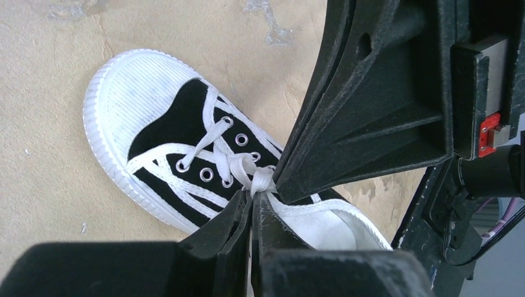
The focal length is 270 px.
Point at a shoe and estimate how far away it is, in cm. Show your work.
Pixel: (182, 151)
Opposite edges: (156, 217), (244, 115)
Apparent span = sqrt((244 - 156)^2 + (217 - 115)^2) = 135 px
Actual span: about 9.0 cm
Distance from the camera = focal length * actual span / apparent span = 270 * 9.0 / 135 = 18.0 cm
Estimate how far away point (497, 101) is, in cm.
9.5
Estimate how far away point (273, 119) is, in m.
0.25
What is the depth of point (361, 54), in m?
0.09
